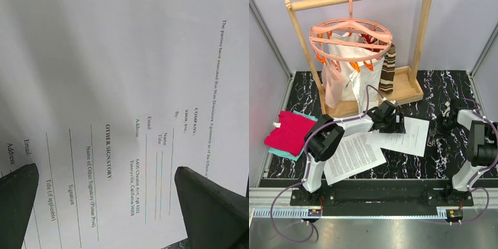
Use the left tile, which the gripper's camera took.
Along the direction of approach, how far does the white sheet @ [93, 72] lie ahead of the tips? about 4.4 cm
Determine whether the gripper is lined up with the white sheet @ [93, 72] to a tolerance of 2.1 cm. nope
